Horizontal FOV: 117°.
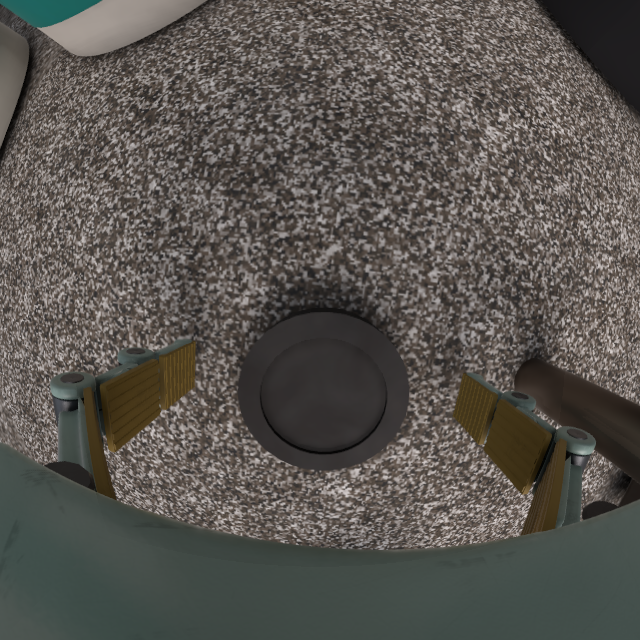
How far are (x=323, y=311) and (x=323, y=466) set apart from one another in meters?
0.106

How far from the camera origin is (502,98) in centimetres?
18.4

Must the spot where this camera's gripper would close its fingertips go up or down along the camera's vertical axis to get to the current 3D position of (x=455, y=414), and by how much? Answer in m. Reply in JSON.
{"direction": "down", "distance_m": 0.024}

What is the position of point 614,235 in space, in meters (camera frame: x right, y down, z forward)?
(0.278, -0.080, 0.196)

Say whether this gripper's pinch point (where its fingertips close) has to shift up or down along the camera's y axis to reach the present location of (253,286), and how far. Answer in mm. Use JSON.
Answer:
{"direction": "up", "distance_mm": 63}

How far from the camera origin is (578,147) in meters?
0.186

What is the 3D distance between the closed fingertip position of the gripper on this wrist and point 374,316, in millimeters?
55

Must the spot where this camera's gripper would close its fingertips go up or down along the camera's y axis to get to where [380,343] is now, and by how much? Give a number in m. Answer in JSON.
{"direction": "up", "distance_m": 0.026}

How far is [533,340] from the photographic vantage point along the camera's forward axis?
0.212m

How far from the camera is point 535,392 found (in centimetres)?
18.6

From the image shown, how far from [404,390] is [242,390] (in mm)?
102

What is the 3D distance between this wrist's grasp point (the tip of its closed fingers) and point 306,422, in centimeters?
3.0

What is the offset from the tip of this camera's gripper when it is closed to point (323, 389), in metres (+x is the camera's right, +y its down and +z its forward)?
(-0.003, 0.004, -0.003)

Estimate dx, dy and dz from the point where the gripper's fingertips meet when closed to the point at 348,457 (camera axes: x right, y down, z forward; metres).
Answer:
(0.014, 0.052, 0.001)

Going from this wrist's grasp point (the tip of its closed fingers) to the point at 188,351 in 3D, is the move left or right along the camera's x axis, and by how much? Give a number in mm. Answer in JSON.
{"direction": "left", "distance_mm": 87}

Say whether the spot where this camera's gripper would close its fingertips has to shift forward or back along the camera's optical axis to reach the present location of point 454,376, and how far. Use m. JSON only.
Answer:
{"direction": "forward", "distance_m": 0.021}

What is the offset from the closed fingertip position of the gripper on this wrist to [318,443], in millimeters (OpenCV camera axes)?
(-6, 43, 3)

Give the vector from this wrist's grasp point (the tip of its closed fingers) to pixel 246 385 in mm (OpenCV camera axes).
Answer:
(-52, 1, -5)

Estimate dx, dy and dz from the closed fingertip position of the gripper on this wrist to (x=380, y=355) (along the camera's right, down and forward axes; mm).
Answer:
(31, -18, -10)

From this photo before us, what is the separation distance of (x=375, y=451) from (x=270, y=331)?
106 millimetres
